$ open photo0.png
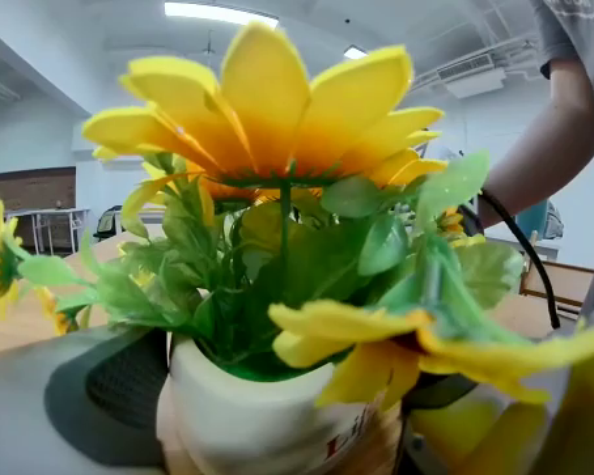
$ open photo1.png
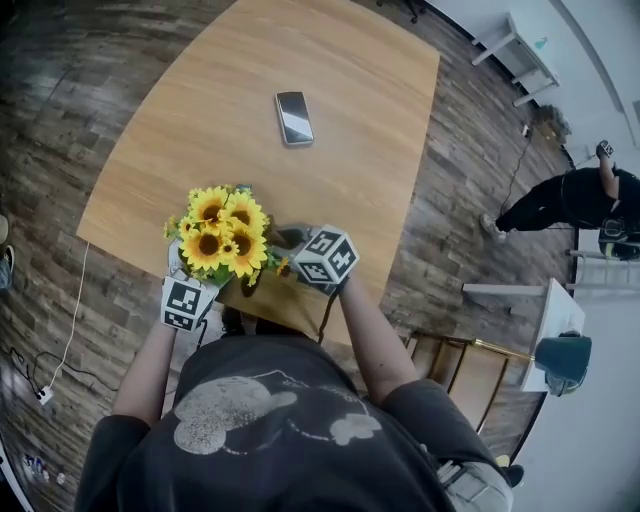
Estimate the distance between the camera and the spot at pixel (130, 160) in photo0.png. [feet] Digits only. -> 7.4
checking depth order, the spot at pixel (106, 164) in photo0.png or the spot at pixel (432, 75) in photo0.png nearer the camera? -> spot at pixel (106, 164) in photo0.png
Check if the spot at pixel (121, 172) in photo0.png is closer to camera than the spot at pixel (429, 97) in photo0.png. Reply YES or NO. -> YES
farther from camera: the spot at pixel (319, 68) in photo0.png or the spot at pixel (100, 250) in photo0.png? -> spot at pixel (319, 68) in photo0.png
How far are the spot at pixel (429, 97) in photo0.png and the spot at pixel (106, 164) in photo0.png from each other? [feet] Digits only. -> 19.6
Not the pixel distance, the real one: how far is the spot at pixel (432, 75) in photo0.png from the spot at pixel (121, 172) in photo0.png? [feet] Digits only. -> 17.7
